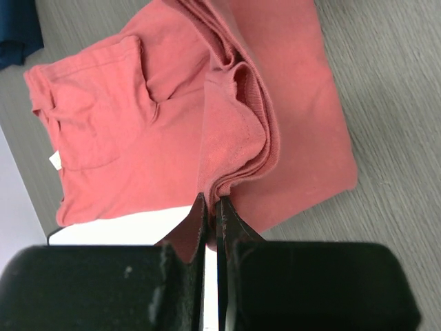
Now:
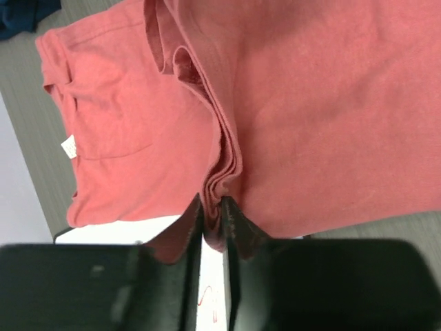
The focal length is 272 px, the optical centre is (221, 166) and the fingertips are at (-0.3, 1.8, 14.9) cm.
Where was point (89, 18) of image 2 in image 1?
[65, 60]
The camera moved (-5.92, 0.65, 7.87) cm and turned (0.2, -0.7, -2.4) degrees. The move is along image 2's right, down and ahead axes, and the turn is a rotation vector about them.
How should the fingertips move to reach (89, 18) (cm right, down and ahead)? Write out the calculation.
Match in image 1: (65, 60)
Lens distortion: small
Without the rotation = (65, 60) rotated by (-0.2, 0.7, 2.4) degrees = (74, 55)
Parallax in y = 55 - 18 = 37 px
Pixels from centre = 55 - 166 = -111 px
Depth = (focal length · move down - pixels from centre · move ahead) / parallax = (272 · 0.65 - (-111) · 7.87) / 37 = (176.8 - (-873.57)) / 37 = 1050.37 / 37 = 28.4 cm
Right of the camera ≈ -13.9 cm
Down from the camera ≈ -15.8 cm
Offset = (right, down, depth) - fingertips = (-13.9, -15.8, 28.4) - (-0.3, 1.8, 14.9) = (-13.6, -17.6, 13.5) cm
Between the fingers? no
